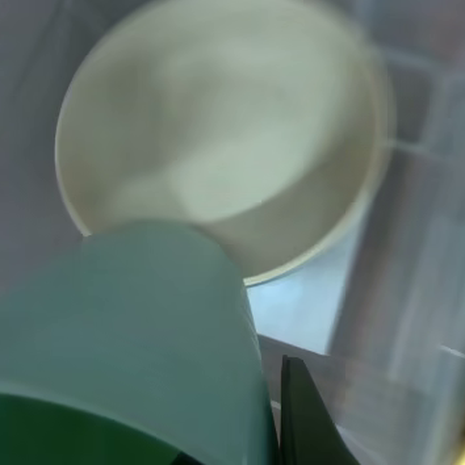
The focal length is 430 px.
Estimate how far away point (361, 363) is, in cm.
29.5
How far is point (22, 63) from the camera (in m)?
0.373
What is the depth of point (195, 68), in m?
0.312
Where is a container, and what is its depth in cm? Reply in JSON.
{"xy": [376, 313], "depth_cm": 30.2}
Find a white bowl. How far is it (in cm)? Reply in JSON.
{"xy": [225, 128], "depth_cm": 31.1}
